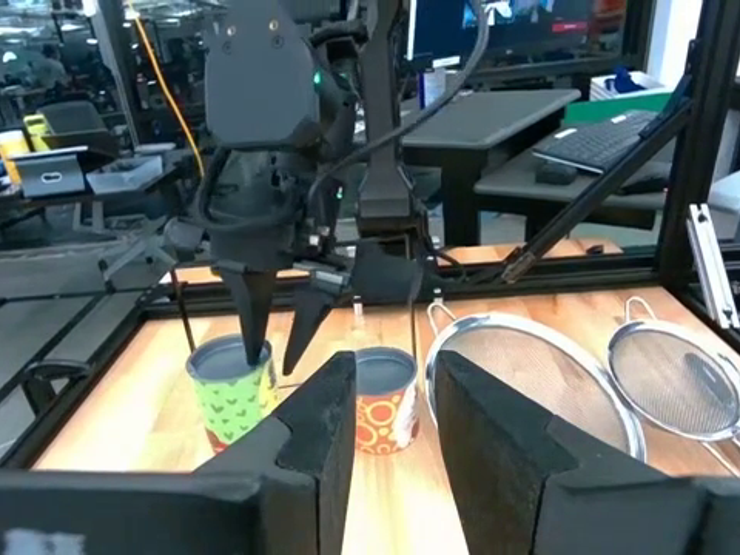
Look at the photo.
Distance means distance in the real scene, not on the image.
Point <187, 452> and point <608, 151> are 0.8 m apart.
Of point <608, 151> and point <94, 275>, the more distant from the viewpoint is point <94, 275>.
The scene depth at point <68, 355> is 2.1 m.
Comparing point <515, 312> with point <128, 267>, the object at greater depth is point <128, 267>.
Point <130, 245> sits 3.0 m from the camera.
